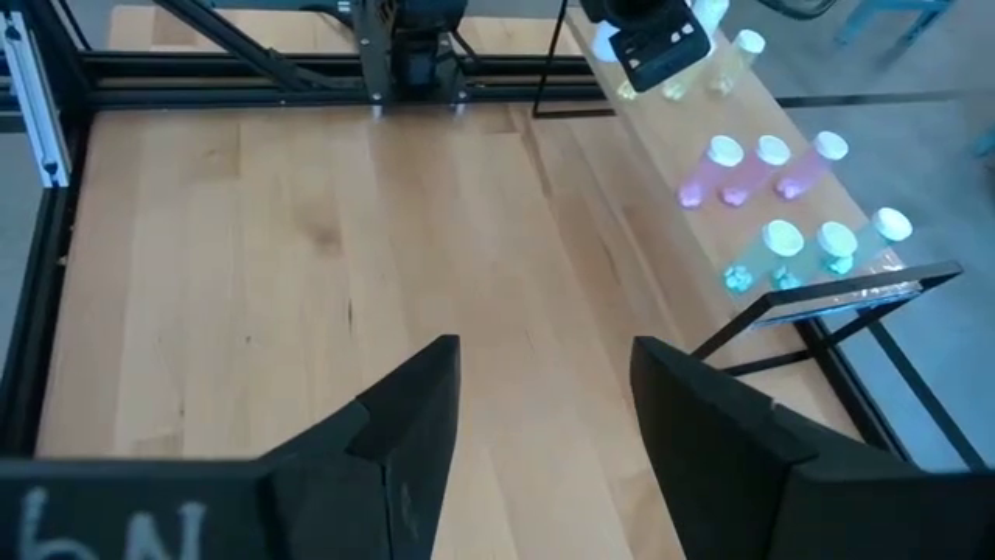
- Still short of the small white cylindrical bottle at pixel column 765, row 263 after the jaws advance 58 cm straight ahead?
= no
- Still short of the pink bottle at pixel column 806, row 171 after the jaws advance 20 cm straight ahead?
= yes
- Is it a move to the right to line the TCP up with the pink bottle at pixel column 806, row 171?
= yes
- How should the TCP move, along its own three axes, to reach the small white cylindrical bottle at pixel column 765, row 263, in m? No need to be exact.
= 0.18 right / 0.06 down / 0.25 forward
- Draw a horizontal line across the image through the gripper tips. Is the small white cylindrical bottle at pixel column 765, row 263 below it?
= no
